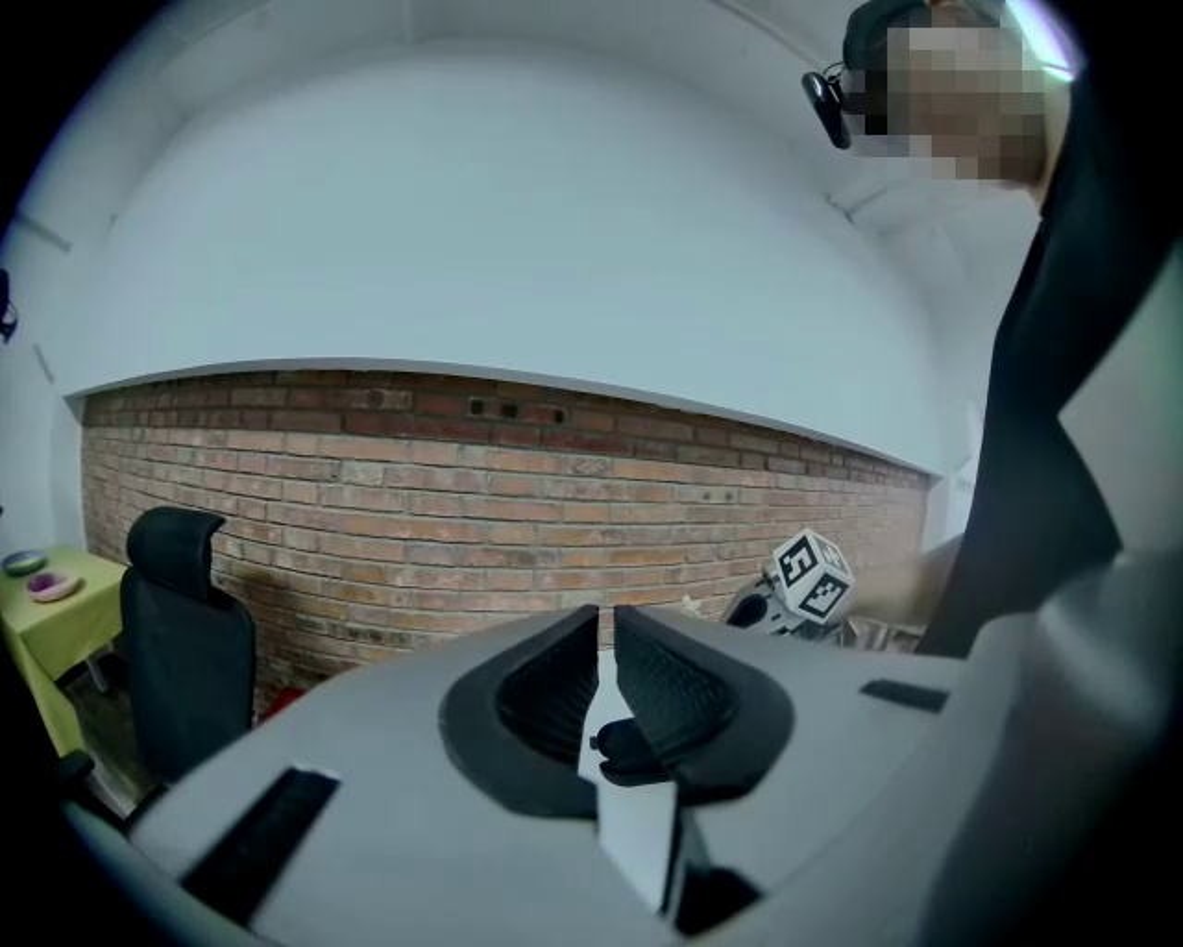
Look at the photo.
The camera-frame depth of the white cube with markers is 25 centimetres.
